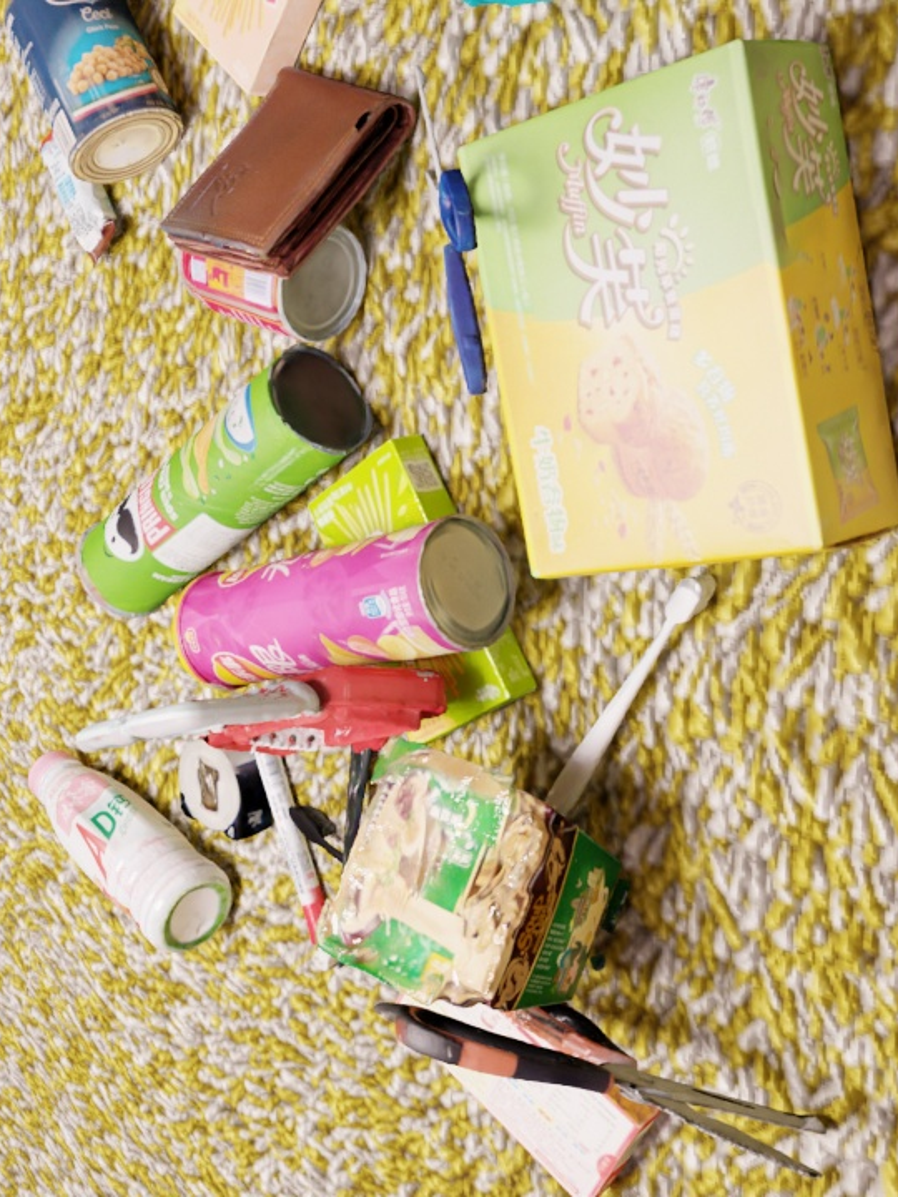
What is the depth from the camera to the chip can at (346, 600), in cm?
82.9
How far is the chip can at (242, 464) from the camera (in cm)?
92.8
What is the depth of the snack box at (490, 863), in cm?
78.7
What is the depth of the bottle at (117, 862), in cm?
109.1
